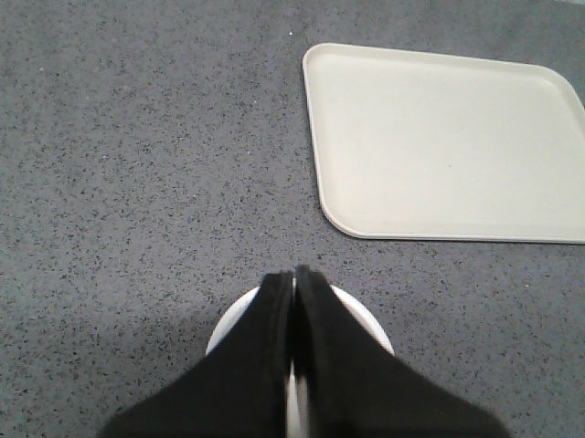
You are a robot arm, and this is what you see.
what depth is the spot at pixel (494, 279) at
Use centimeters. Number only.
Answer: 36.2
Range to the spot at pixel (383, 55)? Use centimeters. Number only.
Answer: 46.9
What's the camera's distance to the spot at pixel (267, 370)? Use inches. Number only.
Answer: 2.8
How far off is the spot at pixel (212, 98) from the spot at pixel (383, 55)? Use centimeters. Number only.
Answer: 18.9
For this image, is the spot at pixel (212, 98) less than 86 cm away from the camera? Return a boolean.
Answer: true
